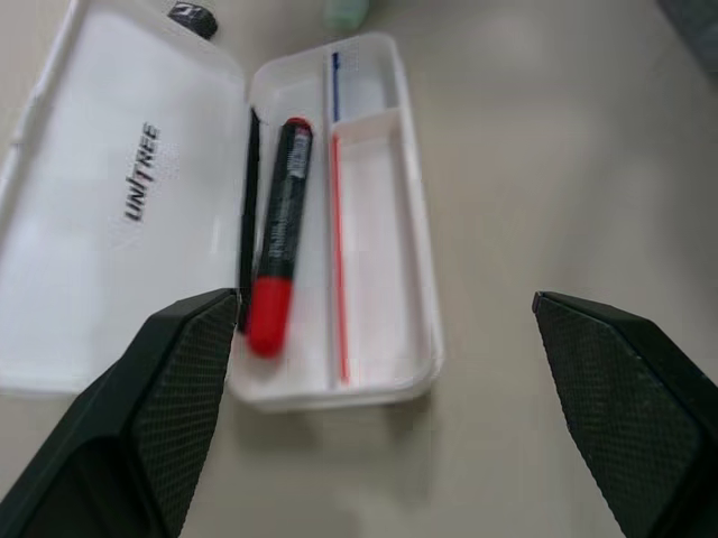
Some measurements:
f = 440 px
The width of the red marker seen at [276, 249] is 0.5 in.
